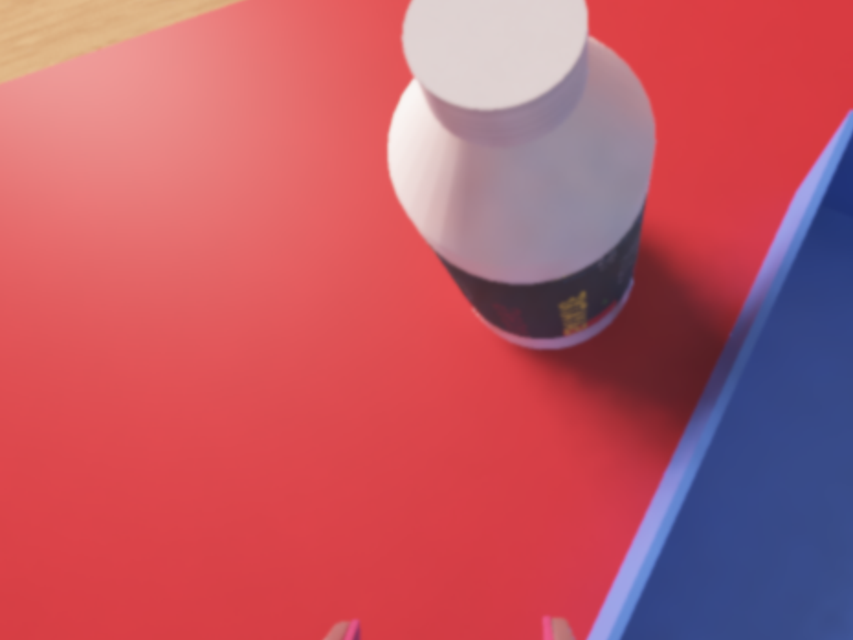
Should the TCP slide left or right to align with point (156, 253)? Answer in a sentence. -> Relative to the gripper, point (156, 253) is on the left.
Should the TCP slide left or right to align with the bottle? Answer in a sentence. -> Relative to the gripper, the bottle is on the right.
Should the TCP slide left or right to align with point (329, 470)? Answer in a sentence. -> Relative to the gripper, point (329, 470) is on the left.
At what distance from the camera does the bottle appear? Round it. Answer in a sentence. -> Relative to the camera, the bottle sits at a depth of 12 centimetres.
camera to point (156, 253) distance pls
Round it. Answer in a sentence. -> Judging by eye, point (156, 253) is 25 centimetres from the camera.
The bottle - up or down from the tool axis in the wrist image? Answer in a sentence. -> For the jaws to point directly at the bottle, the camera frame direction is up.
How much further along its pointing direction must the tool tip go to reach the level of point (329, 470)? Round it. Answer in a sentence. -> Moving straight along its axis, the tool tip reaches the level of point (329, 470) after 9 centimetres.
